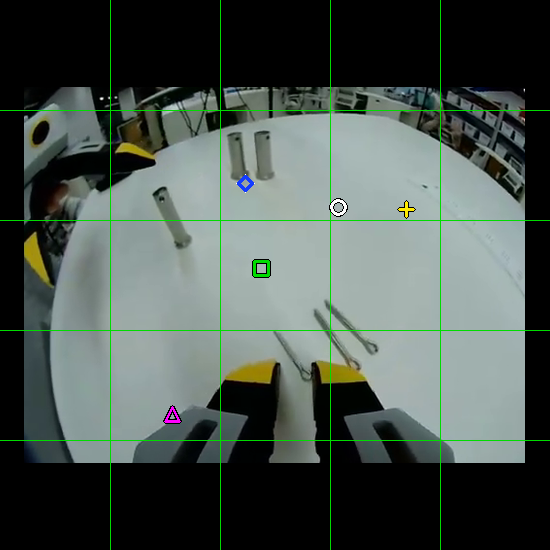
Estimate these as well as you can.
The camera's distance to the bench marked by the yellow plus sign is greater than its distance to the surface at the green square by 40mm.
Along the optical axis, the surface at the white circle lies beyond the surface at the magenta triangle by 107mm.
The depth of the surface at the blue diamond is 247mm.
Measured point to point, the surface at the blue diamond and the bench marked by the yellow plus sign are 208mm apart.
